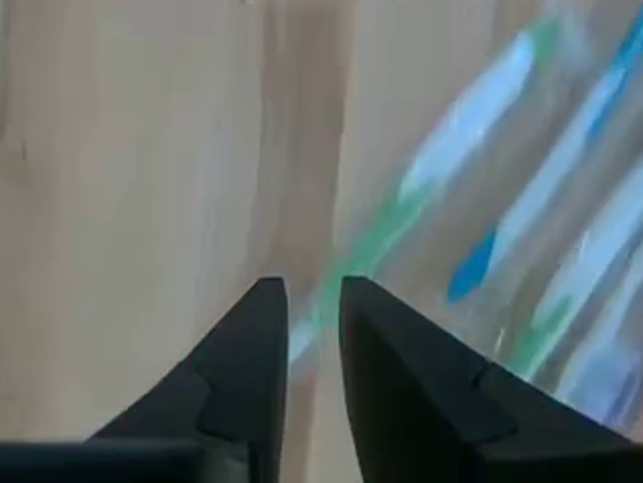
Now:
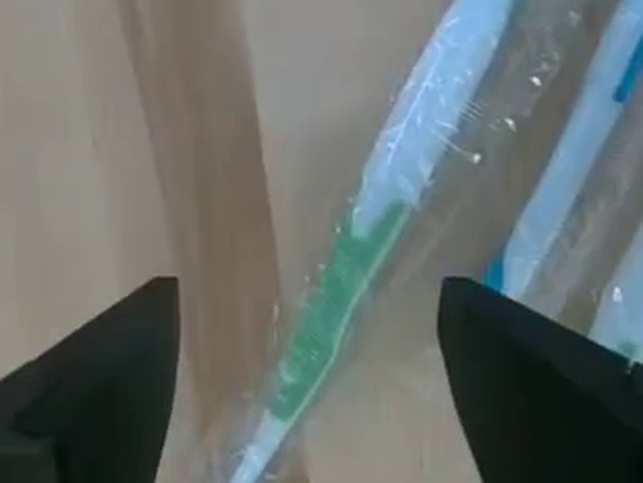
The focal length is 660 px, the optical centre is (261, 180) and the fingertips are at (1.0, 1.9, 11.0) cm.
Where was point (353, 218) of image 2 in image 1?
[399, 187]
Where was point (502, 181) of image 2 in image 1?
[507, 173]
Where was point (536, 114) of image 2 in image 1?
[535, 137]
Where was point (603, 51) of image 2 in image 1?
[583, 106]
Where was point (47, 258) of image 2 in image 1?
[151, 186]
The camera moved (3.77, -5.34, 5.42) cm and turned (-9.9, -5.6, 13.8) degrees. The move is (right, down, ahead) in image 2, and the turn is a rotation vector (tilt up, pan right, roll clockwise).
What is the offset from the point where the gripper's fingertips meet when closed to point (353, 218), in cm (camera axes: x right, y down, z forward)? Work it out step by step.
In image 1: (399, 187)
Lens distortion: small
Without the rotation = (399, 187) rotated by (9.9, 5.6, -13.8) degrees = (454, 29)
Shift in y = 29 − 218 = -189 px
Pixels from centre = 29 − 180 = -151 px
Depth = (focal length × move down − pixels from centre × move ahead) ÷ shift = (660 × (-5.34) − (-151) × 5.42) ÷ (-189) = (-3524.4 − (-818.42)) ÷ (-189) = -2705.98 ÷ (-189) = 14.3 cm
Right of the camera = (x − centre x) × depth ÷ focal length = (353 − 261) × 14.3 ÷ 660 = 2.0 cm
Down from the camera = (y − centre y) × depth ÷ focal length = (218 − 180) × 14.3 ÷ 660 = 0.8 cm
Offset = (right, down, depth) − fingertips = (2.0, 0.8, 14.3) − (1.0, 1.9, 11.0) = (1.0, -1.1, 3.3) cm
Between the fingers? no
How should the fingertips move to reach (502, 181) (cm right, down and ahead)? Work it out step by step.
In image 1: (507, 173)
Lens distortion: small
Without the rotation = (507, 173) rotated by (9.9, 5.6, -13.8) degrees = (567, -15)
Shift in y = -15 − 181 = -196 px
Pixels from centre = -15 − 180 = -195 px
Depth = (focal length × move down − pixels from centre × move ahead) ÷ shift = (660 × (-5.34) − (-195) × 5.42) ÷ (-196) = (-3524.4 − (-1056.9)) ÷ (-196) = -2467.5 ÷ (-196) = 12.6 cm
Right of the camera = (x − centre x) × depth ÷ focal length = (502 − 261) × 12.6 ÷ 660 = 4.6 cm
Down from the camera = (y − centre y) × depth ÷ focal length = (181 − 180) × 12.6 ÷ 660 = 0.0 cm
Offset = (right, down, depth) − fingertips = (4.6, 0.0, 12.6) − (1.0, 1.9, 11.0) = (3.6, -1.9, 1.6) cm
Between the fingers? no
